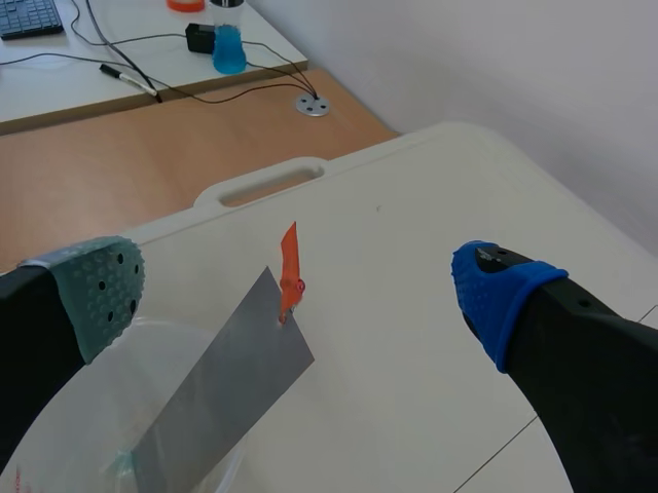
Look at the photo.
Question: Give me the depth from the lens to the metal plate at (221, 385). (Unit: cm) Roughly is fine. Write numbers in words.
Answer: Sixteen centimetres.

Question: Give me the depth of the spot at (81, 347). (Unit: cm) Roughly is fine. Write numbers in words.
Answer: Nine centimetres.

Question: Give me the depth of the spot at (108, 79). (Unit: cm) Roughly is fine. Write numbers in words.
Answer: Seventy-five centimetres.

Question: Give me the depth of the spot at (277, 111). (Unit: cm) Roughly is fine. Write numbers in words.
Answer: Seventy-seven centimetres.

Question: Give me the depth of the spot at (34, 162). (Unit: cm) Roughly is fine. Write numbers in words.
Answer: Sixty-one centimetres.

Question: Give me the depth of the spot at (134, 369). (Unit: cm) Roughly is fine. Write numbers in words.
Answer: Twenty-five centimetres.

